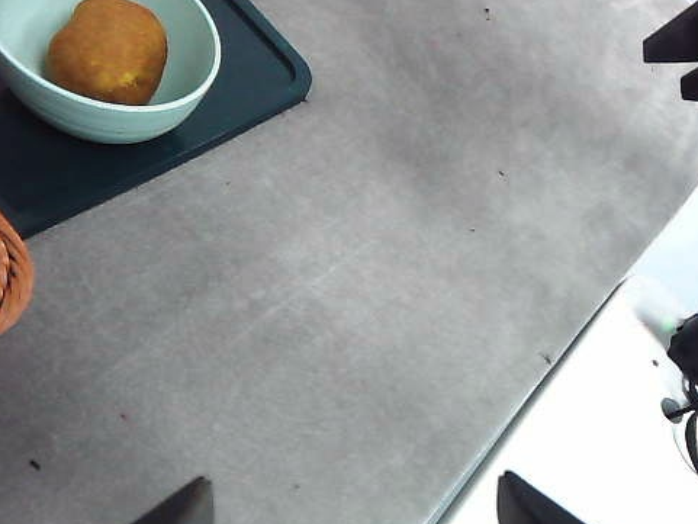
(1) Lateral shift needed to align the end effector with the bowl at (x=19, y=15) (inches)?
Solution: 7.2 to the left
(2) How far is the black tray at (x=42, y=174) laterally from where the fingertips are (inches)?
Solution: 6.7 to the left
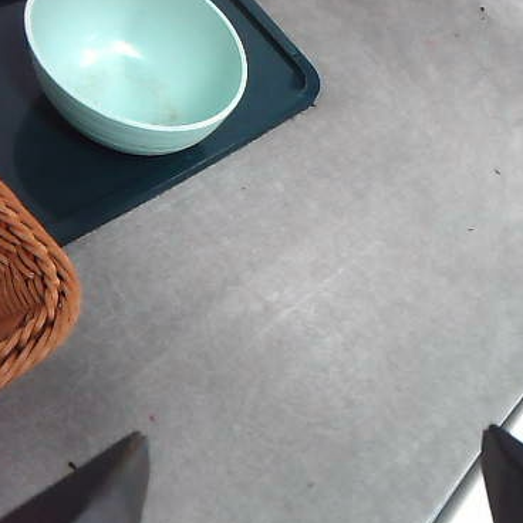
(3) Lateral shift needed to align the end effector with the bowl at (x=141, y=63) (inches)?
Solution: 4.5 to the left
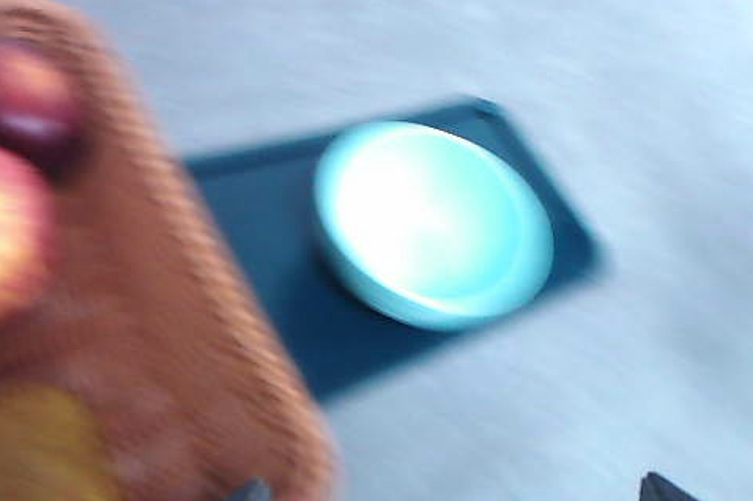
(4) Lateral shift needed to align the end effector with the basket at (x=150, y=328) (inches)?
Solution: 5.6 to the left
